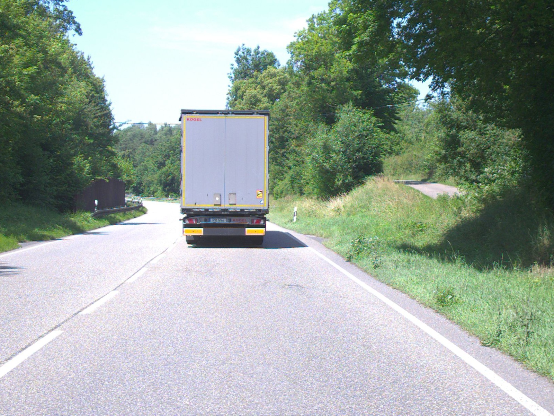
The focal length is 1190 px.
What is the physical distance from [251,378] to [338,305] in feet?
22.3

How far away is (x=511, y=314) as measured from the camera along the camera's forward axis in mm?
13548

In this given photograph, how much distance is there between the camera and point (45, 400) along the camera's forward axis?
8754 millimetres

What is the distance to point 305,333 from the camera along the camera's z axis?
13.3 metres

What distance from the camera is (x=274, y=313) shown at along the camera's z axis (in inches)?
611

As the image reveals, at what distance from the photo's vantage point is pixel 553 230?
24.3 m

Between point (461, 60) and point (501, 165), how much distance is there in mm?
12185

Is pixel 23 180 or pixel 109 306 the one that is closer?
pixel 109 306

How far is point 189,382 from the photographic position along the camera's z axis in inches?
386

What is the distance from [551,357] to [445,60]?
1866 cm

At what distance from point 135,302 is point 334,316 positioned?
3380mm

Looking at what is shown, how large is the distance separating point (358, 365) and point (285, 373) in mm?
838

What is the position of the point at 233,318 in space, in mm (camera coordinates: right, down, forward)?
(-543, 1376, 14925)

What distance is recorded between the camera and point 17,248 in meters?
32.6

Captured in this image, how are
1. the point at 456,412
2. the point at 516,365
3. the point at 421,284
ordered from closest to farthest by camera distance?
1. the point at 456,412
2. the point at 516,365
3. the point at 421,284

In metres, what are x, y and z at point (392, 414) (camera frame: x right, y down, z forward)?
(0.82, 1.45, 8.41)

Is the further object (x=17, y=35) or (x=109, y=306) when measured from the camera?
(x=17, y=35)

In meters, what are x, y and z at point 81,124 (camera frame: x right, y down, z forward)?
(-12.18, -5.18, 73.94)

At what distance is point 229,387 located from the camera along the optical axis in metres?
9.51

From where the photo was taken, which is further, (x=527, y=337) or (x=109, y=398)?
(x=527, y=337)

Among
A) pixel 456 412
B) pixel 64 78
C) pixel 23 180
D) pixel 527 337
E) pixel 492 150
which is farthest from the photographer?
pixel 64 78

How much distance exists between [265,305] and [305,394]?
7.59 meters

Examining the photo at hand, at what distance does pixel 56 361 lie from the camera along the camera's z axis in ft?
35.6
